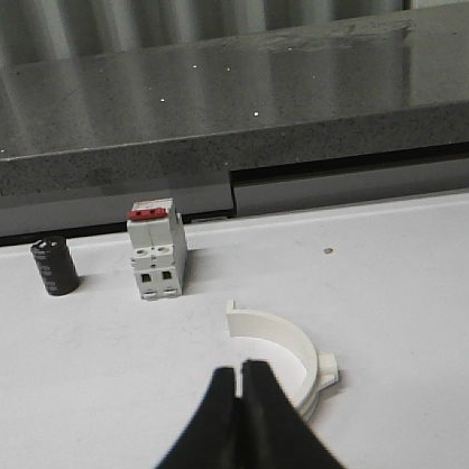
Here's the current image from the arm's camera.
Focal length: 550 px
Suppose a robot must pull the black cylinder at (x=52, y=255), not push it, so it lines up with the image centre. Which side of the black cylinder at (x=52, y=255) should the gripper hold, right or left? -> right
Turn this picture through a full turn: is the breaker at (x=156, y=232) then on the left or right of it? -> left
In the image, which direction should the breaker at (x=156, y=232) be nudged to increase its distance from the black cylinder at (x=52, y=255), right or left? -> right
